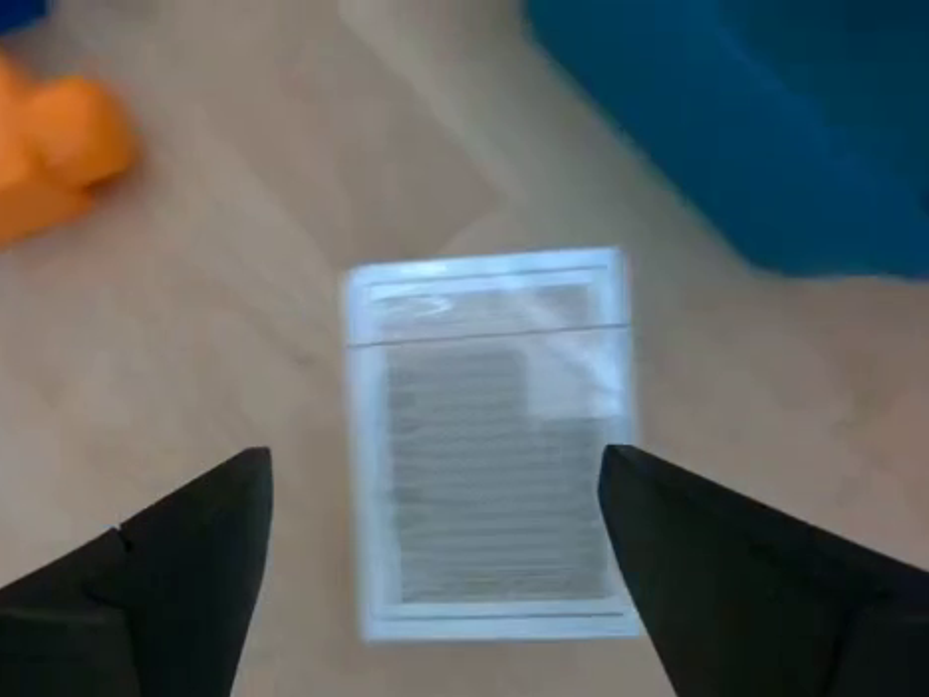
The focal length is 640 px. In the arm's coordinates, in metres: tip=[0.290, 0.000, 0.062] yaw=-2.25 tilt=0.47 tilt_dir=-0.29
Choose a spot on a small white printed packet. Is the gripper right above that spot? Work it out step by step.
Small white printed packet: at (489, 447)
Going straight down, the gripper lands at: (456, 448)
Offset right in the picture ≈ 0.009 m
Offset up in the picture ≈ 0.001 m
Picture right, in the arm's axes = (cos(yaw), sin(yaw)) = (cos(-2.25), sin(-2.25)) = (-0.628, -0.778)
Picture up, in the arm's axes = (-sin(yaw), cos(yaw)) = (0.778, -0.628)
Move = offset right · picture right + offset up · picture up = 0.009 · (-0.628, -0.778) + 0.001 · (0.778, -0.628) = (-0.005, -0.008) m
Target = tip + move = (0.290, 0.000) + (-0.005, -0.008) = (0.285, -0.008) m
Distance to move = √((-0.005)² + (-0.008)²) = 0.009 m
Lined up (within 0.02 m)? 0.009 < 0.02, so yes
